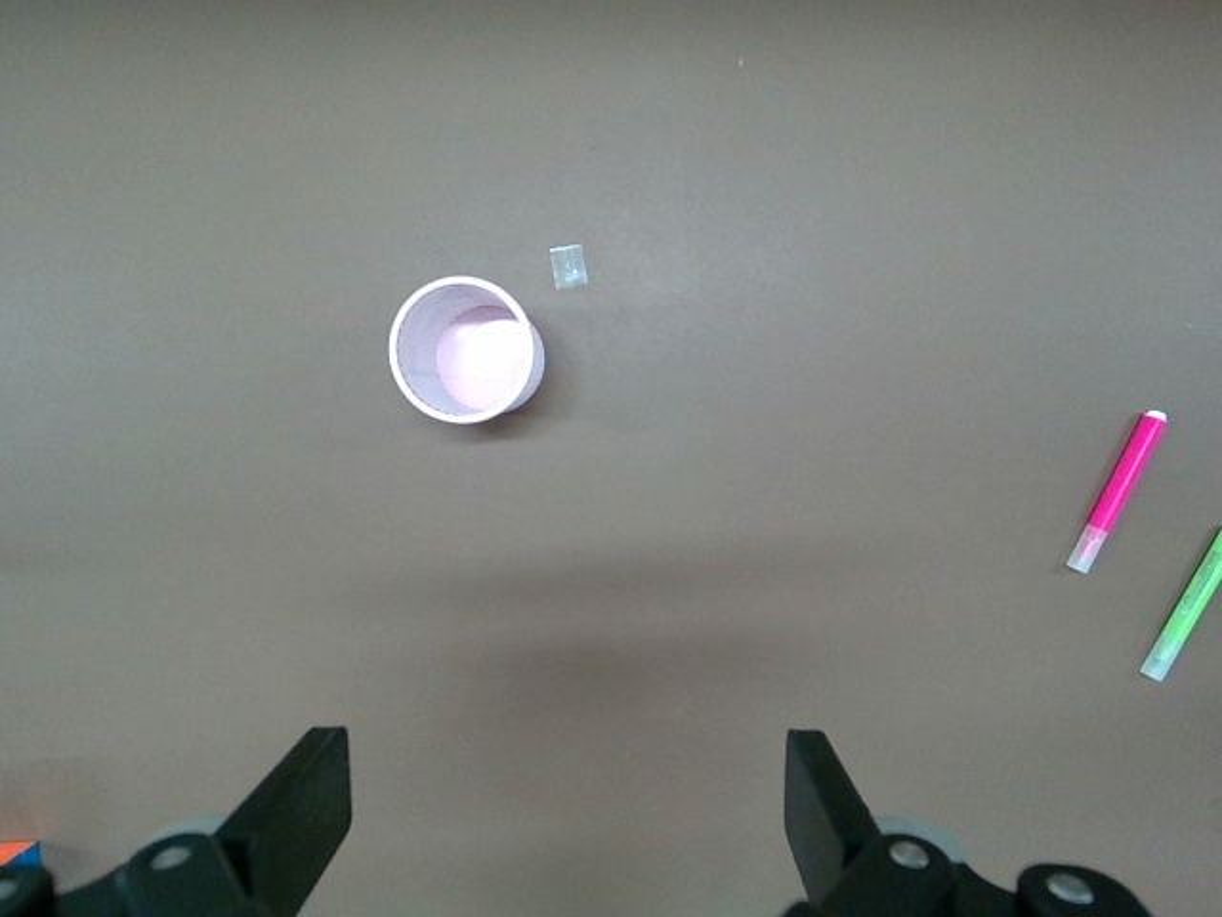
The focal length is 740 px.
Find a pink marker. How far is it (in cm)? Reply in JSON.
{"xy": [1152, 425], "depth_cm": 52.8}
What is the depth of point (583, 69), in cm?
51.3
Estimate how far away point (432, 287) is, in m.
0.454
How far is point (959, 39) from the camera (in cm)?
50.7
